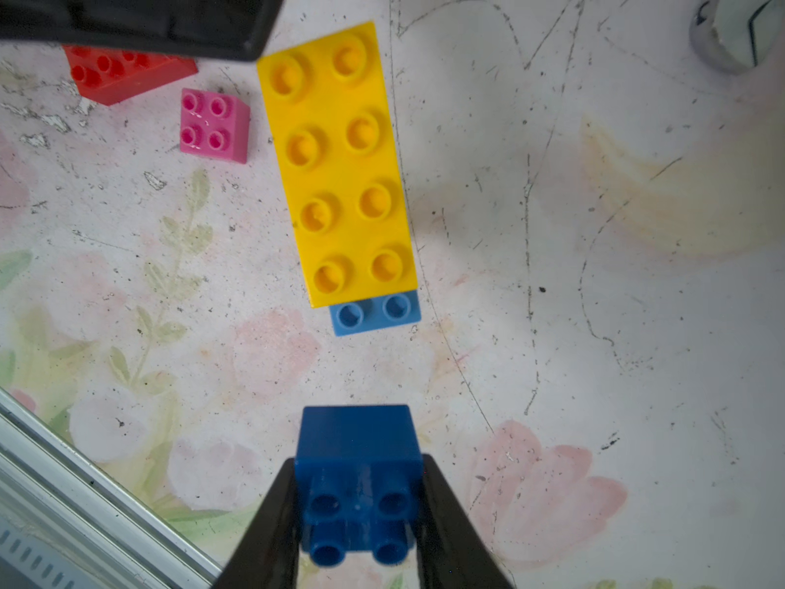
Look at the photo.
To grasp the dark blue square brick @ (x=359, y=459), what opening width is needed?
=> about 3.1 cm
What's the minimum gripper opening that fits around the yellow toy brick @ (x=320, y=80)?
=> about 3.1 cm
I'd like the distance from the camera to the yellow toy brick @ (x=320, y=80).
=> about 8.4 cm
